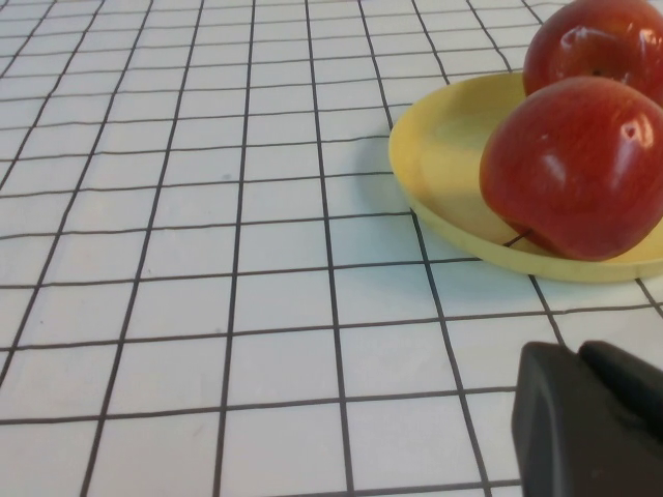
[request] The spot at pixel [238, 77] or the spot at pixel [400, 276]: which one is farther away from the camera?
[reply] the spot at pixel [238, 77]
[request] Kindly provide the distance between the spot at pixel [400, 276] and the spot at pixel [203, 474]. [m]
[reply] 0.13 m
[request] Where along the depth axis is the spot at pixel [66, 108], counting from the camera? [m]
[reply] 0.43 m
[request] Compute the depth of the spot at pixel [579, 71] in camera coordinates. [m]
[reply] 0.33 m
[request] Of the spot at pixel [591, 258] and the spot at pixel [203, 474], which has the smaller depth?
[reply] the spot at pixel [203, 474]
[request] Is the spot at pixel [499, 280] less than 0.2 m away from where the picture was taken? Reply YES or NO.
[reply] NO
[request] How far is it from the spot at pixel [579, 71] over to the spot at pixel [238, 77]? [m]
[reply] 0.24 m
